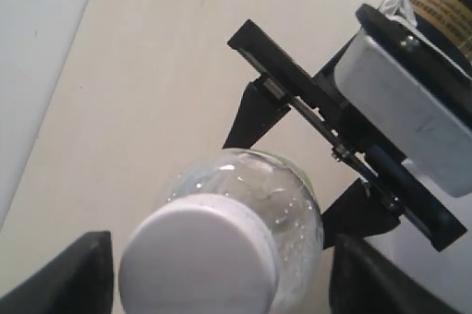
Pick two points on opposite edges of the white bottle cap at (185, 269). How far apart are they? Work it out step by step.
Physical size ≈ 3.5 cm
Opposite edges: (130, 242), (268, 311)
Apparent size = √((268 - 130)² + (311 - 242)²) = 154 px
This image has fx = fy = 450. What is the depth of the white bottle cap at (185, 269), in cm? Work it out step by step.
Distance = focal length · physical size / apparent size = 450 · 3.5 / 154 = 10.2 cm
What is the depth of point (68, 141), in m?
0.432
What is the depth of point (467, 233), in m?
0.295
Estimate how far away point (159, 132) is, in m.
0.403
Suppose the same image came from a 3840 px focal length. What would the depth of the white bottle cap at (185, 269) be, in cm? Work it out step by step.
Distance = focal length · physical size / apparent size = 3840 · 3.5 / 154 = 87.3 cm
